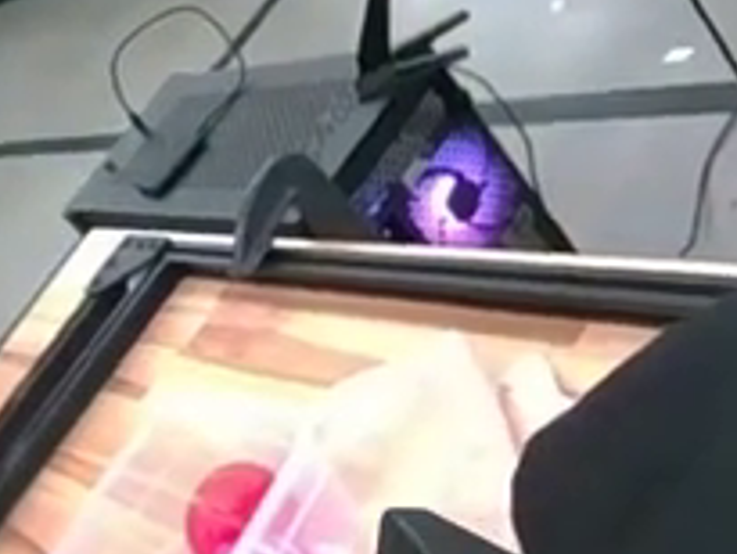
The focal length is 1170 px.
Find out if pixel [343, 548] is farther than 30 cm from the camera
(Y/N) Y
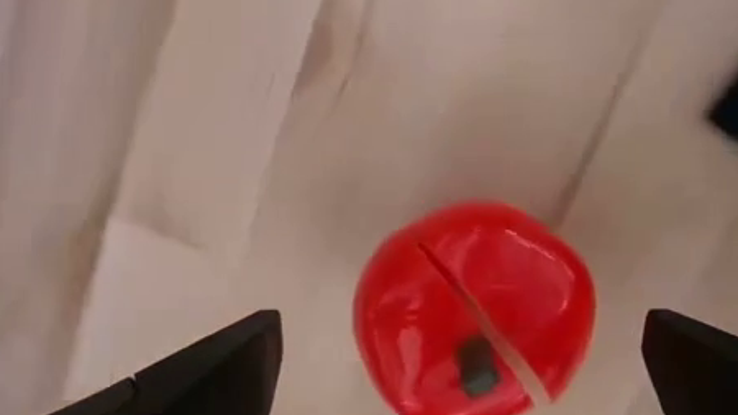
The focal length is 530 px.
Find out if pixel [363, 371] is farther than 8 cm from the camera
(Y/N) Y
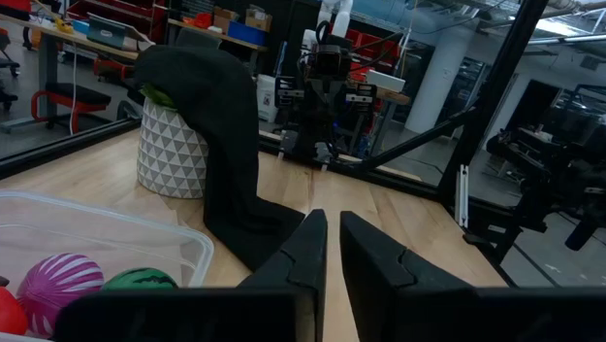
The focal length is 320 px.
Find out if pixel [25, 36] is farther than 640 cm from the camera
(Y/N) N
